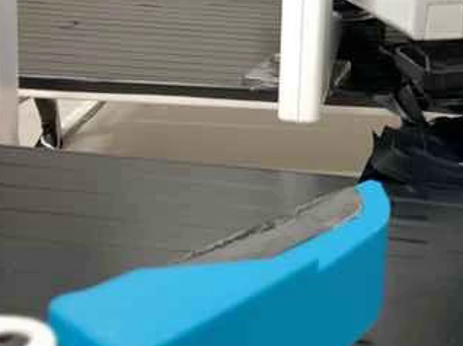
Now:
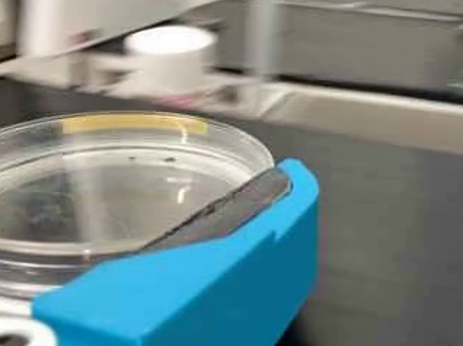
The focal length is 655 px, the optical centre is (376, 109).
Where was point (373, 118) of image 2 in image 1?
[160, 121]
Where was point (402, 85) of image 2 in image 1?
[193, 81]
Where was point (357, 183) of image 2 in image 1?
[94, 218]
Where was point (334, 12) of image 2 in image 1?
out of view
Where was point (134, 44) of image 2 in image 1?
out of view
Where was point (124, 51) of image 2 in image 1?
out of view
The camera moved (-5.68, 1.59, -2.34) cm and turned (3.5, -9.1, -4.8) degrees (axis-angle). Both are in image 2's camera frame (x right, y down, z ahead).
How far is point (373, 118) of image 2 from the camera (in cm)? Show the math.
Same point in image 1: (160, 121)
Lens distortion: small
Corrected for the turn = (160, 121) rotated by (-3.5, 9.1, 4.8) degrees = (268, 147)
Parallax in x = 268 - 373 = -105 px
Pixels from centre = 268 - 376 = -108 px
Depth = (focal length * move right - pixels from centre * move ahead) / parallax = (655 * (-5.68) - (-108) * (-2.34)) / (-105) = (-3720.4 - 252.72) / (-105) = -3973.12 / (-105) = 37.8 cm
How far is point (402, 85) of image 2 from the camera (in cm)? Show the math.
Same point in image 1: (193, 81)
Lens distortion: small
Corrected for the turn = (193, 81) rotated by (-3.5, 9.1, 4.8) degrees = (303, 111)
Parallax in x = 303 - 402 = -99 px
Pixels from centre = 303 - 376 = -73 px
Depth = (focal length * move right - pixels from centre * move ahead) / parallax = (655 * (-5.68) - (-73) * (-2.34)) / (-99) = (-3720.4 - 170.82) / (-99) = -3891.22 / (-99) = 39.3 cm
